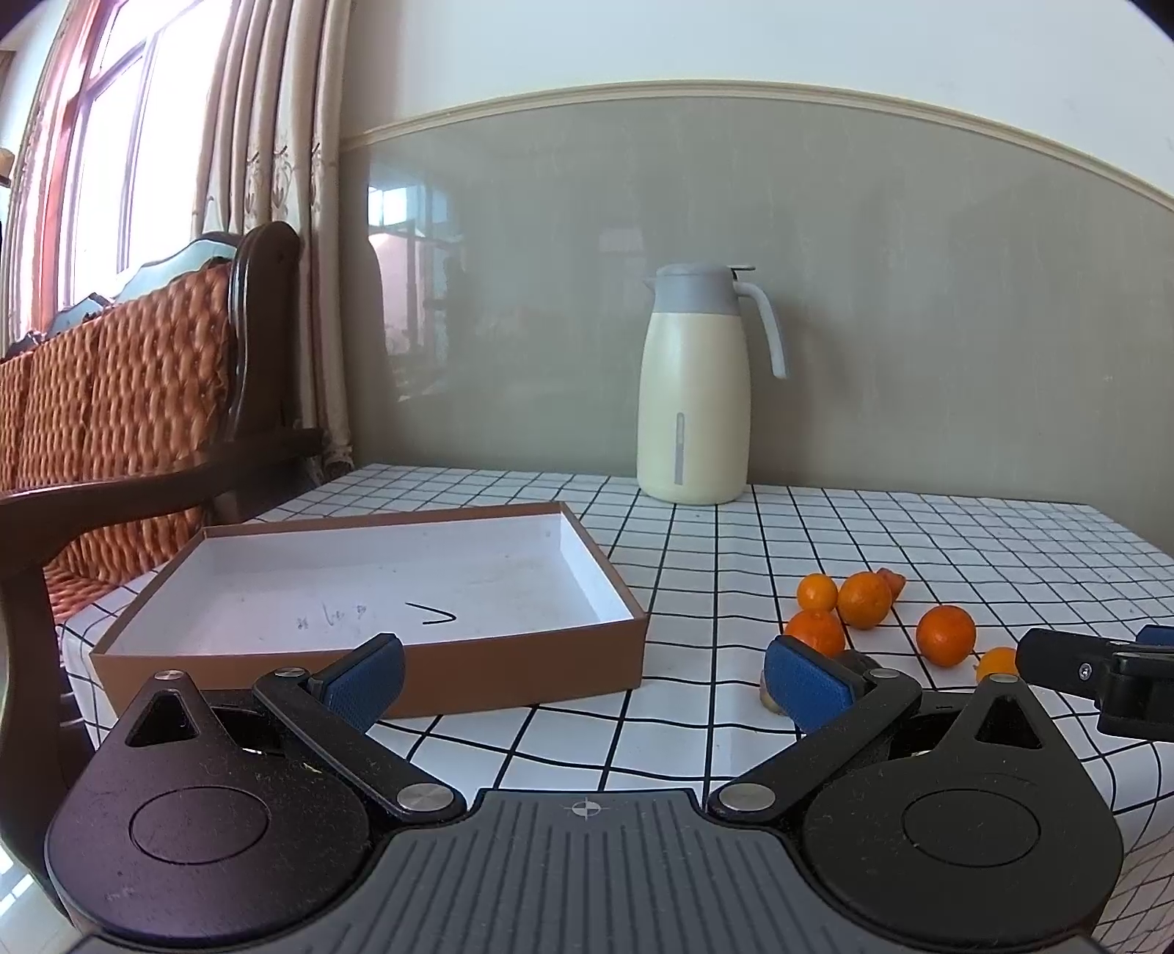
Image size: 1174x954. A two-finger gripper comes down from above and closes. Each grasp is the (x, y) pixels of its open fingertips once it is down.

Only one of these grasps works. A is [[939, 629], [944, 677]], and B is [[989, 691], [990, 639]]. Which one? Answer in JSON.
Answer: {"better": "A", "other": "misses"}

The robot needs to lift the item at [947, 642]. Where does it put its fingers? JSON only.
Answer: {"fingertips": [[900, 627], [980, 678]]}

